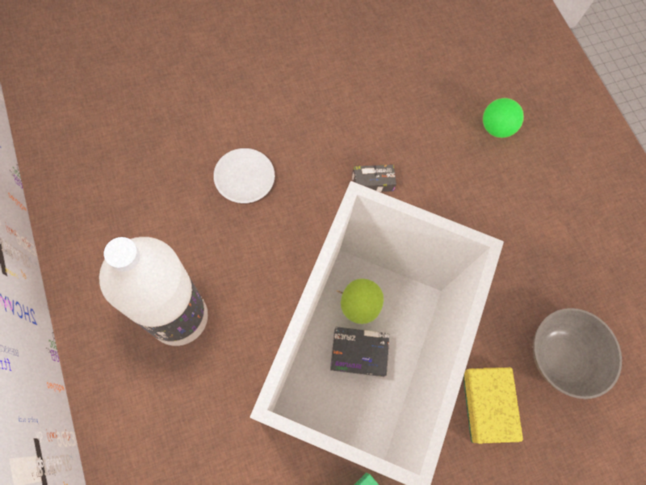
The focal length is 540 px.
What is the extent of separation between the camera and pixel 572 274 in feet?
2.913

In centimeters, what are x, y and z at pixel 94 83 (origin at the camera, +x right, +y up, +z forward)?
(-39.8, 27.6, 94.2)

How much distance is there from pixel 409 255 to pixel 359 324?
138 mm

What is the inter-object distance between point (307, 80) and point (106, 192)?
0.398 m

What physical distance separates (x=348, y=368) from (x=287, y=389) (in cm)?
9.5

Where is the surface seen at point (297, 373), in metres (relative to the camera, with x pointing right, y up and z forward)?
(-0.038, -0.193, 0.802)

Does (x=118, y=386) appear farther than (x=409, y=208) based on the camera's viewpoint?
Yes

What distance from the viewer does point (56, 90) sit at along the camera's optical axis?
0.933 meters

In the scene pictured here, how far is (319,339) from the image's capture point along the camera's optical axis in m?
0.821

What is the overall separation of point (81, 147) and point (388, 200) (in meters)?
0.546

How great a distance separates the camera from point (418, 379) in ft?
2.492

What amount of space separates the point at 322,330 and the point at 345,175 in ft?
0.873

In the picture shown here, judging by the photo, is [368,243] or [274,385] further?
[368,243]

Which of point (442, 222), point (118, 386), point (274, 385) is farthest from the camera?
point (118, 386)

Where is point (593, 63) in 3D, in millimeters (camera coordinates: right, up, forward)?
(920, 609, 1845)

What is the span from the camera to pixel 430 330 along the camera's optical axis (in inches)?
32.07

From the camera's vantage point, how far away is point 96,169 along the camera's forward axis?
2.920ft

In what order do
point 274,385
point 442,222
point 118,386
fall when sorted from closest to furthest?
point 274,385
point 442,222
point 118,386

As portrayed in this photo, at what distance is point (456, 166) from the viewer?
0.939 metres

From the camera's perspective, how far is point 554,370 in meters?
0.829

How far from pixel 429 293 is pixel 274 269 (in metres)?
0.248

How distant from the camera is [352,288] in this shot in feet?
2.587
